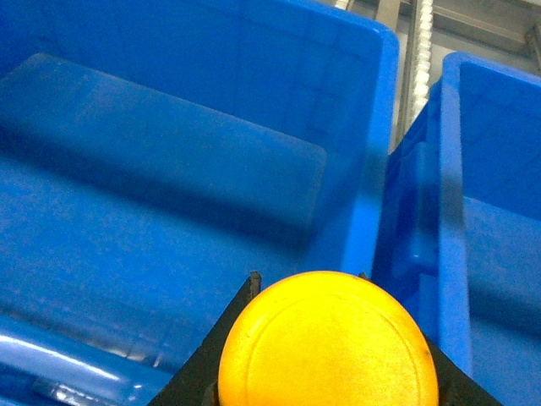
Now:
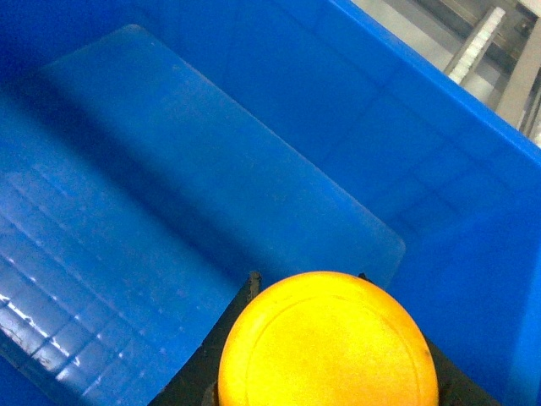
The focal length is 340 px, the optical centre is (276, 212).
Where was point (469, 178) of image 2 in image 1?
[334, 64]
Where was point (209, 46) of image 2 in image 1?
[105, 45]
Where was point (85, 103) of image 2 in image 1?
[15, 123]
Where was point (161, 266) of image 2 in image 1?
[121, 223]
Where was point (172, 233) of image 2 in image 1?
[124, 198]
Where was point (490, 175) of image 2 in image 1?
[345, 53]
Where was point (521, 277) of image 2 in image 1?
[372, 98]
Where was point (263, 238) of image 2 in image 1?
[202, 179]
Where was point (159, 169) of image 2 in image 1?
[96, 155]
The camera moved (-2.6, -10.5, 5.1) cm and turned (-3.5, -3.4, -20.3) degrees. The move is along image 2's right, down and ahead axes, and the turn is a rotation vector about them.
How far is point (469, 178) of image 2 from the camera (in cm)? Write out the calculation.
Same point in image 1: (334, 64)
Lens distortion: small
With the camera's turn undone = (334, 64) rotated by (3.5, 3.4, 20.3) degrees = (410, 71)
Parallax in y = 71 − 178 = -107 px
Pixels from centre = 71 − 212 = -141 px
Depth = (focal length × move down − pixels from centre × move ahead) / parallax = (340 × (-10.5) − (-141) × 5.1) / (-107) = (-3570 − (-719.1)) / (-107) = -2850.9 / (-107) = 26.6 cm
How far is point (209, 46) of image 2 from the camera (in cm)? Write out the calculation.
Same point in image 1: (105, 45)
Lens distortion: small
With the camera's turn undone = (105, 45) rotated by (3.5, 3.4, 20.3) degrees = (196, -24)
Parallax in y = -24 − 46 = -70 px
Pixels from centre = -24 − 212 = -236 px
Depth = (focal length × move down − pixels from centre × move ahead) / parallax = (340 × (-10.5) − (-236) × 5.1) / (-70) = (-3570 − (-1203.6)) / (-70) = -2366.4 / (-70) = 33.8 cm
